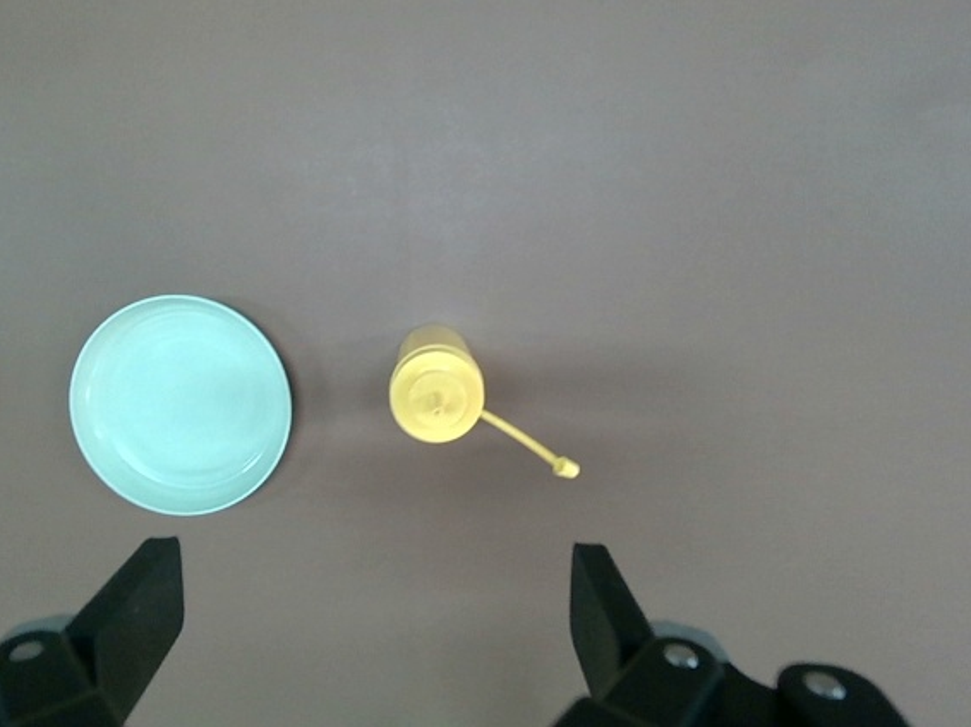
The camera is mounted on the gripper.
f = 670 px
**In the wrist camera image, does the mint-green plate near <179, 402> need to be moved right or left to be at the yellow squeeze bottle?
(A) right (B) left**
A

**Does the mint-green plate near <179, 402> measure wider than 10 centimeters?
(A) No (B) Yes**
B

